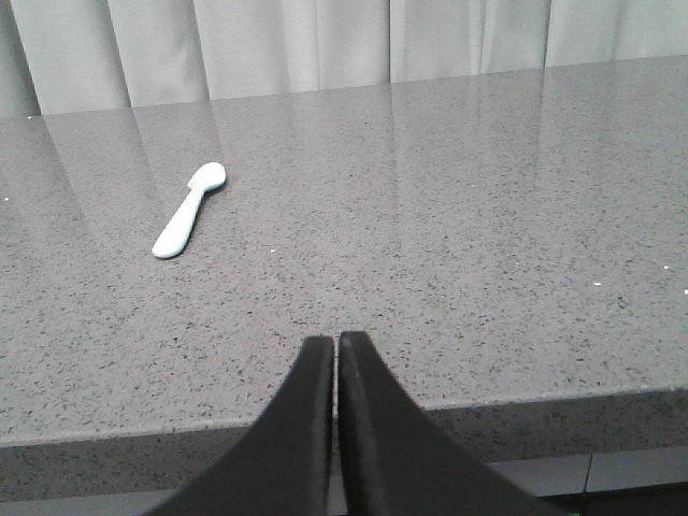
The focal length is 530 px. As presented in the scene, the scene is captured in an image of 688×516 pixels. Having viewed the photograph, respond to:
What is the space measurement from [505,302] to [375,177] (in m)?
0.208

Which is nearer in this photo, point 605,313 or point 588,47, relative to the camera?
point 605,313

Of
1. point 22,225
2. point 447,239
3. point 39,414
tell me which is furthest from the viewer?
point 22,225

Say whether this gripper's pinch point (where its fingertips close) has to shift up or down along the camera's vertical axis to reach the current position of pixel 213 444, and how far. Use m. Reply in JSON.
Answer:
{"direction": "down", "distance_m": 0.064}

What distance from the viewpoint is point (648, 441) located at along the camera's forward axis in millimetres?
247

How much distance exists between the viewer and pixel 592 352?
25.6cm

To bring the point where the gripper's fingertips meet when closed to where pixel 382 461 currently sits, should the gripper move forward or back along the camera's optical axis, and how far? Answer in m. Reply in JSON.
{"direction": "back", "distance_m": 0.050}

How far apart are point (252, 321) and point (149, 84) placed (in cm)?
61.1

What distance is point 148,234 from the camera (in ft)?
1.360

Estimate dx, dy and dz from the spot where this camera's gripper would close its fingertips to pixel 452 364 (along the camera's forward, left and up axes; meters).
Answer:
(0.136, -0.058, -0.032)

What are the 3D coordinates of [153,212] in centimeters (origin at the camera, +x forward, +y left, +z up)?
(45.1, 14.9, 1.9)

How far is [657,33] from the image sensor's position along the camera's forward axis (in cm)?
79.0

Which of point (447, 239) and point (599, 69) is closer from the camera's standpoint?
point (447, 239)

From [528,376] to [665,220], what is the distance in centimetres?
19.1

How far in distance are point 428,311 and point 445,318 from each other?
0.037 ft

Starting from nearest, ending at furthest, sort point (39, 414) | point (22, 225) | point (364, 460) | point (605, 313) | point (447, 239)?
point (364, 460), point (39, 414), point (605, 313), point (447, 239), point (22, 225)

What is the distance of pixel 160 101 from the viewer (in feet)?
2.657

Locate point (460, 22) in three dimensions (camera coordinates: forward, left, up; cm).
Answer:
(77.6, -18.9, 30.8)

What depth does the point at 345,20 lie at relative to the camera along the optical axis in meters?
0.764

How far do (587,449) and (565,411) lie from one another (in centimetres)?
2.9

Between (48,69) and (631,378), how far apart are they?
2.732ft

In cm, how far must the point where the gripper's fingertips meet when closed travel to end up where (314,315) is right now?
18.2

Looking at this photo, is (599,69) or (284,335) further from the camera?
(599,69)

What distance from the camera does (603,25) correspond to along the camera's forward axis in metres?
0.769

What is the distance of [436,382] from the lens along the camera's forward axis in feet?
0.813

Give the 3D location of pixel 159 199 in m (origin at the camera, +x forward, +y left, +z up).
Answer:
(0.477, 0.152, 0.032)

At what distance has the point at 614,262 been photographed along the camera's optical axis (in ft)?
1.052
